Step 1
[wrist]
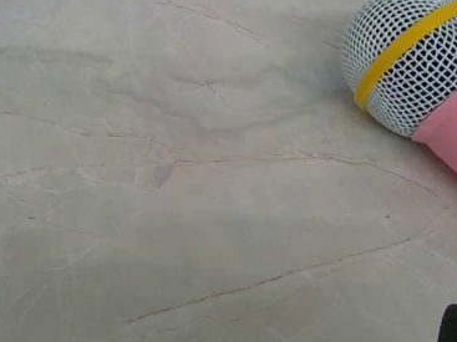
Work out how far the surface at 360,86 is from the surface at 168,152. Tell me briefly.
Around 7.3 centimetres.
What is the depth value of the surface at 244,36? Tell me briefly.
Close to 21.8 centimetres.
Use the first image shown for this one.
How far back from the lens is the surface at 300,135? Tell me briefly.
Around 19.1 centimetres.
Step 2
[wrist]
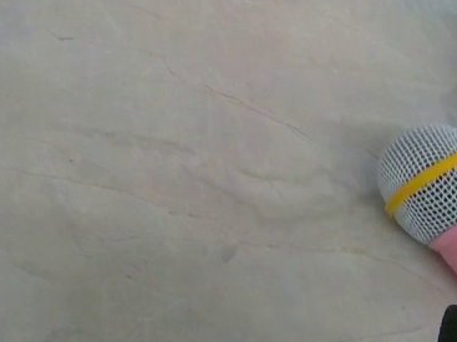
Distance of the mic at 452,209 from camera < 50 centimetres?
yes
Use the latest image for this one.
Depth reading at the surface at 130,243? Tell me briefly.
Looks like 22.5 centimetres.
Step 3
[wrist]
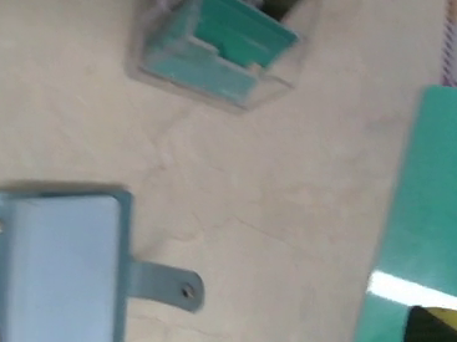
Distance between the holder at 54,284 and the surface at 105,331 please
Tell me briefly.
Approximately 4.6 centimetres.
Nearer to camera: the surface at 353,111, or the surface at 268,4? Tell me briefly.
Closer: the surface at 268,4
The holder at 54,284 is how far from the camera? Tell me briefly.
Maybe 24.1 centimetres.
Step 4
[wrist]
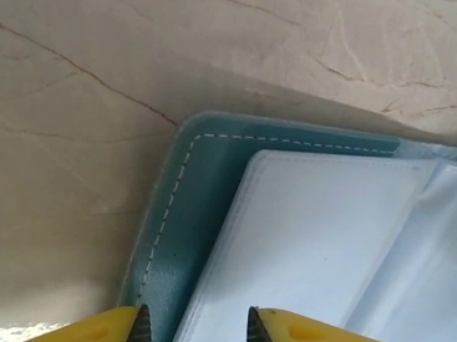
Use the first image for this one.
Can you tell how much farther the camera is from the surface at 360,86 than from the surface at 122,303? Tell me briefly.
Estimated 3.1 centimetres.
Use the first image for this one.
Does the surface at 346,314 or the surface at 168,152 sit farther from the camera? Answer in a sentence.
My answer is the surface at 168,152.
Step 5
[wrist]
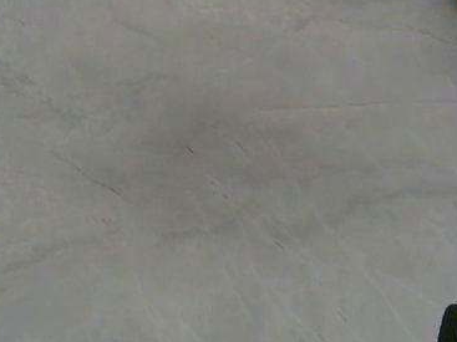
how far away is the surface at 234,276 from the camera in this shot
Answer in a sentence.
Its depth is about 21.6 centimetres.
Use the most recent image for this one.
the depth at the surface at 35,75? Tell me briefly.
24.4 centimetres, roughly.
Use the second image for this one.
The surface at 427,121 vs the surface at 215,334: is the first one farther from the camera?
yes
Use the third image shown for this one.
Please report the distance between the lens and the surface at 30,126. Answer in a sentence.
Its depth is about 23.5 centimetres.
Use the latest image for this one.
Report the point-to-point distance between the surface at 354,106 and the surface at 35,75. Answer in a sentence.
I get 16.1 centimetres.
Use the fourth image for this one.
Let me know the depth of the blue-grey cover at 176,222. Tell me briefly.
Roughly 9.2 centimetres.
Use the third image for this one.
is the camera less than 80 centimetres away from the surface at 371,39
yes
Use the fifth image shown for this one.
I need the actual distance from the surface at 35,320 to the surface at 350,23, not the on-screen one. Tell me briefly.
~20.8 centimetres
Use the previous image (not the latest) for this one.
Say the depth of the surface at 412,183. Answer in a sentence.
I'd say 11.9 centimetres.
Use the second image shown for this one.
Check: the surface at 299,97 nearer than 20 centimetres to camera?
no
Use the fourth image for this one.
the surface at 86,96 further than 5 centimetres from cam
yes
